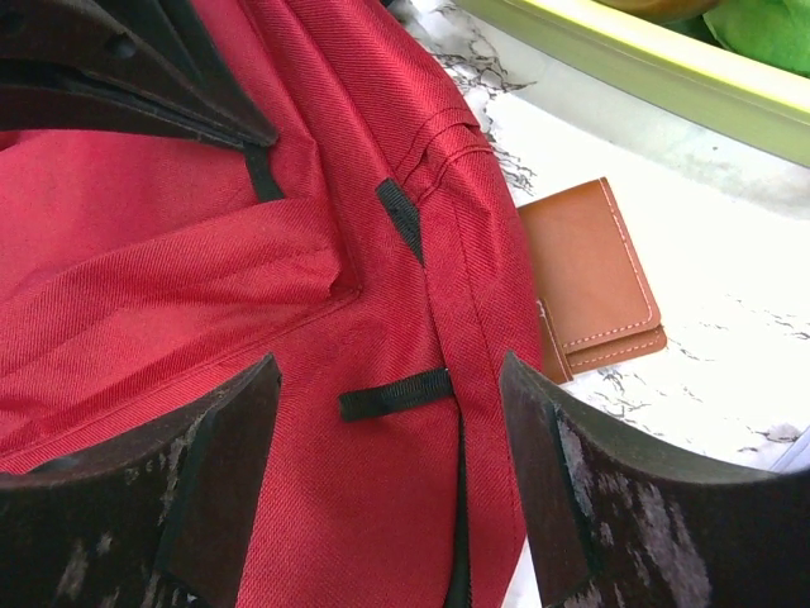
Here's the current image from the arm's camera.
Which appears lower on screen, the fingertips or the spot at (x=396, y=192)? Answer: the fingertips
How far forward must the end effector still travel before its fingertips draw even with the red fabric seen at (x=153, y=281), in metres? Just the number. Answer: 0.064
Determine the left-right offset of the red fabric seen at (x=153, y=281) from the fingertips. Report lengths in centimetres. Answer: 10.2 left
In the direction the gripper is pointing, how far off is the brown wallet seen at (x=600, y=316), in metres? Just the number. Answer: 0.049
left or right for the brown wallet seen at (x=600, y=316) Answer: right
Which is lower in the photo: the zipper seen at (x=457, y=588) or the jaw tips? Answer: the zipper seen at (x=457, y=588)
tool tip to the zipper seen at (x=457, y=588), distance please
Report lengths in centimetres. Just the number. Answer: 8.0
